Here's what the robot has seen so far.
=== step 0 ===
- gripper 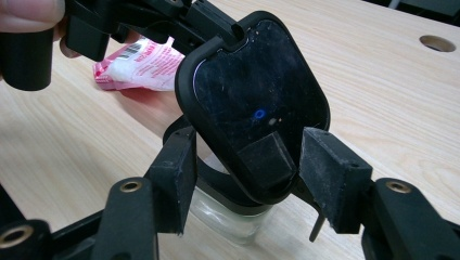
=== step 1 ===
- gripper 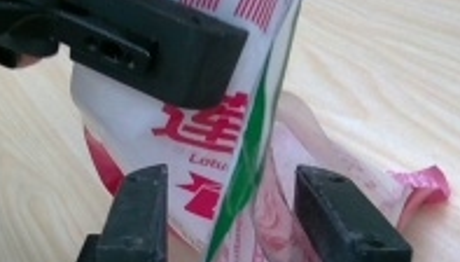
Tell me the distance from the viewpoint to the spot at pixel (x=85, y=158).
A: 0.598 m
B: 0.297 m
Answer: B
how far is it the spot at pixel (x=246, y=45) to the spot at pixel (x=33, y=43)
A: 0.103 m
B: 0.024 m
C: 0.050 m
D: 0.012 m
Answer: C
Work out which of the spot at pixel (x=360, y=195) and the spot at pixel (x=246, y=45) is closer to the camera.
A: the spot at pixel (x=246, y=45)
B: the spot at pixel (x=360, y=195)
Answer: B
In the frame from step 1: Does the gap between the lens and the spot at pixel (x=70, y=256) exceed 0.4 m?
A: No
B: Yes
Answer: A
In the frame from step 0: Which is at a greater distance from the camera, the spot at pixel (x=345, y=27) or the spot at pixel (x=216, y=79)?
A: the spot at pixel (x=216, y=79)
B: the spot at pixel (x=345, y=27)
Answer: B
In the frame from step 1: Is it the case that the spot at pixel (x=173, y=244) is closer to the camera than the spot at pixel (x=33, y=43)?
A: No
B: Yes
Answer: A
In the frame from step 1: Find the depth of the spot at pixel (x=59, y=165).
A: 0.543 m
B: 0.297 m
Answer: B
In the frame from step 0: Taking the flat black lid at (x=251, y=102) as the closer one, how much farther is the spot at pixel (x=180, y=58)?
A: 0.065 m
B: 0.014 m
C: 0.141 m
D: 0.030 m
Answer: C
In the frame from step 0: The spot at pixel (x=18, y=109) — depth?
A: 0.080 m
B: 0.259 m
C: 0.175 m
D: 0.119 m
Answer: B
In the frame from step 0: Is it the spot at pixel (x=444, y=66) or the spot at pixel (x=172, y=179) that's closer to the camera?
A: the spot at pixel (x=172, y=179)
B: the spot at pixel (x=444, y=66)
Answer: A
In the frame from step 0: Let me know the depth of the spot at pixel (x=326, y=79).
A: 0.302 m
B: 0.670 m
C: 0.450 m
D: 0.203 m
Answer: A
